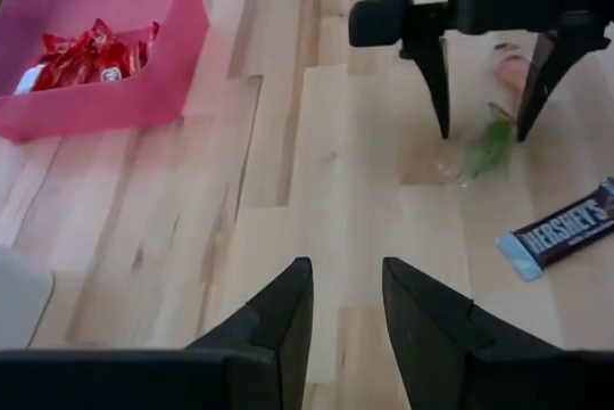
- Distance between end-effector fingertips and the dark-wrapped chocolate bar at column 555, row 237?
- 18.7 centimetres.
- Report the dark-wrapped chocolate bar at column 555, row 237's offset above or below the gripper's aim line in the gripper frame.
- 4.1 centimetres down.
